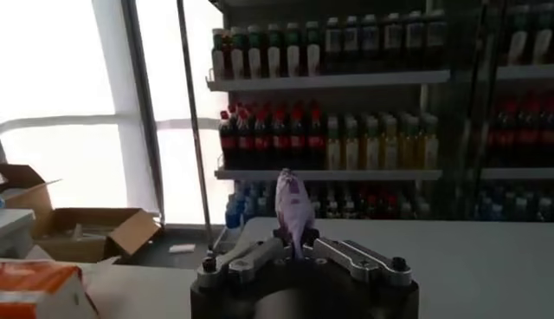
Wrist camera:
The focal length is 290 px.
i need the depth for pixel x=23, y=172 5.9 ft
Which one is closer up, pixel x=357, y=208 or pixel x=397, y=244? pixel x=397, y=244
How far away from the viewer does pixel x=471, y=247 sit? 1.7 ft
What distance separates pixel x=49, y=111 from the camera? 6.0 ft
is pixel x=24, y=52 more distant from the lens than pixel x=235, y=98 yes
